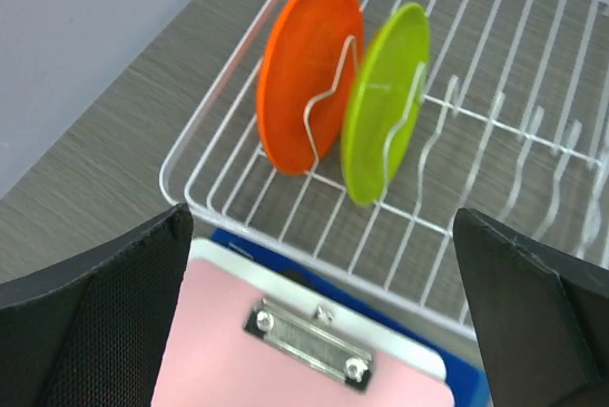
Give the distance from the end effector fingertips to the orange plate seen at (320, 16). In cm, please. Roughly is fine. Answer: About 21 centimetres.
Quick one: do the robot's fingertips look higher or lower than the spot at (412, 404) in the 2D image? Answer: In the 2D image, the robot's fingertips appear higher than the spot at (412, 404).
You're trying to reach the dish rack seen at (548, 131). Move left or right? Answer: For the dish rack seen at (548, 131), it's right.
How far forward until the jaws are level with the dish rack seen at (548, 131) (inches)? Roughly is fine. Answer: About 8 inches, forward only.
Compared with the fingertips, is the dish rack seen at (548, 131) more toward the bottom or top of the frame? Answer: The dish rack seen at (548, 131) is closer to the top edge than the fingertips.
